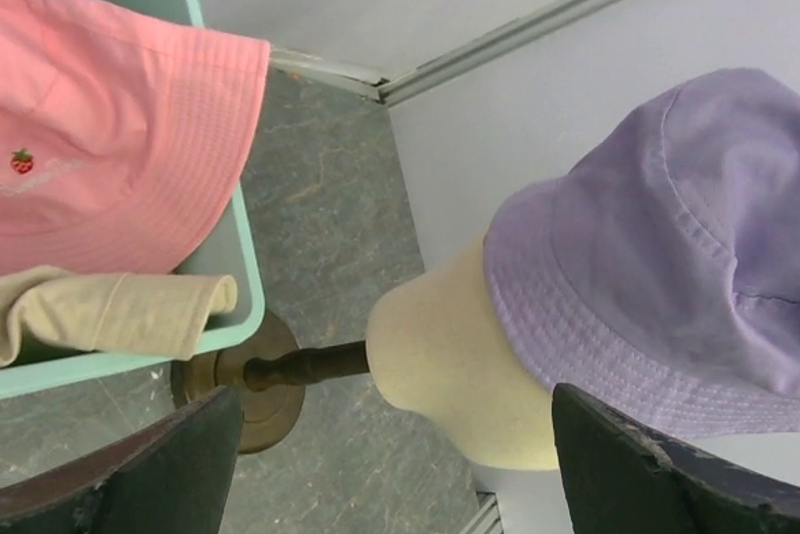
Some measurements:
Prompt: After a quarter turn to the right, which edge would the fabric located at x=660, y=275 be closer to, the top or bottom?
Response: bottom

Prompt: If this photo were flipped left to right, which half would the part of the fabric located at x=660, y=275 appear in, left or right?
Response: left

